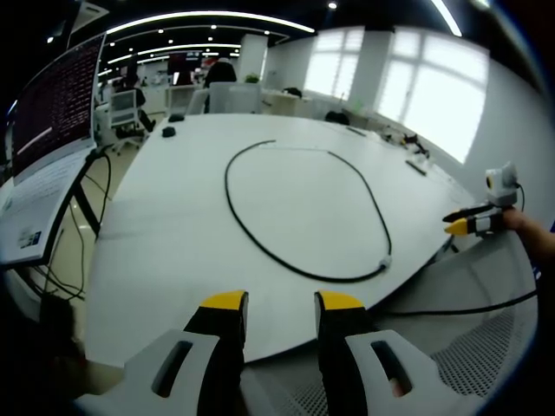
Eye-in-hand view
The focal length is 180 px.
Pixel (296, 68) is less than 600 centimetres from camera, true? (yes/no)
yes
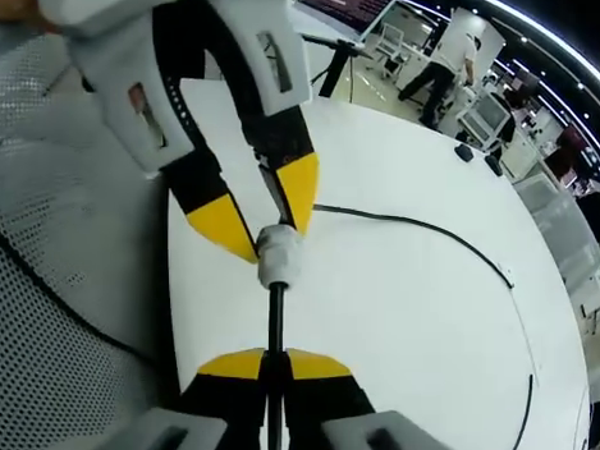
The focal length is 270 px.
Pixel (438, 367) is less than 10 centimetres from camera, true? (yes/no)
no
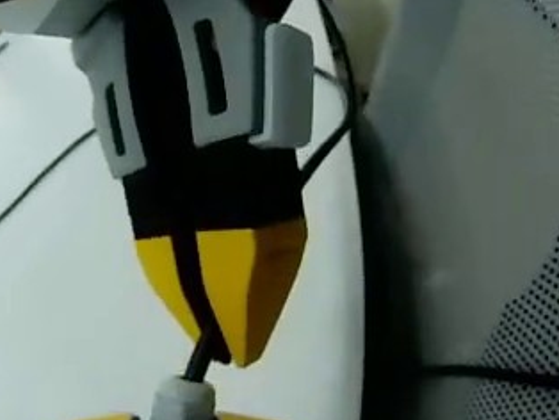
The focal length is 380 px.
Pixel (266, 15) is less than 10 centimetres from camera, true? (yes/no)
yes
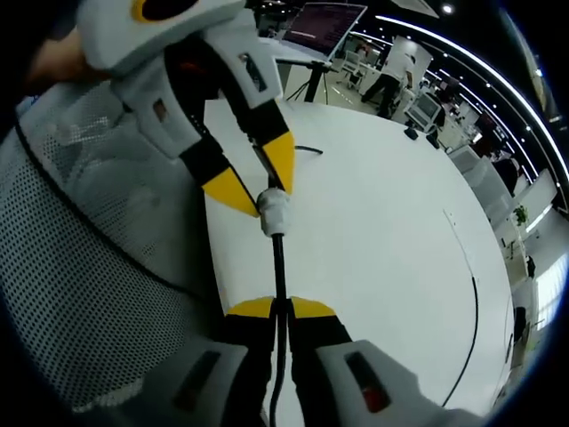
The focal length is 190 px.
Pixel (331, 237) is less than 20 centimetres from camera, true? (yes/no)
no
